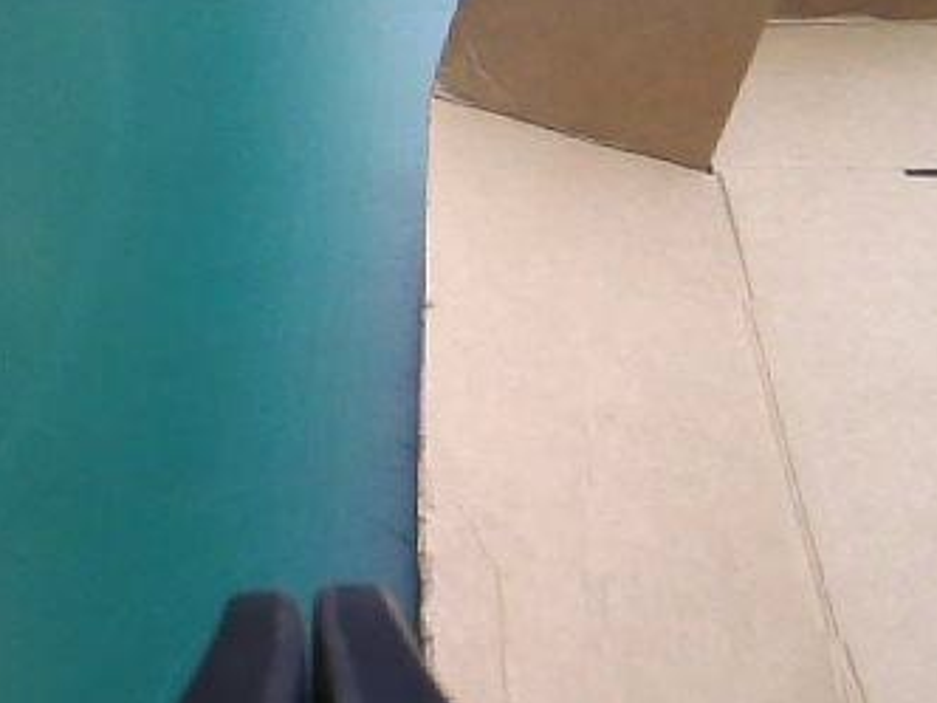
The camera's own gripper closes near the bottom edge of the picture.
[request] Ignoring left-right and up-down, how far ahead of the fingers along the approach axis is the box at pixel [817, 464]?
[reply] approx. 22.4 cm
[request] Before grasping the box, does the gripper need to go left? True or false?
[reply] false
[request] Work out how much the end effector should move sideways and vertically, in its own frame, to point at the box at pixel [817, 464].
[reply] 13.6 cm right / 9.0 cm down
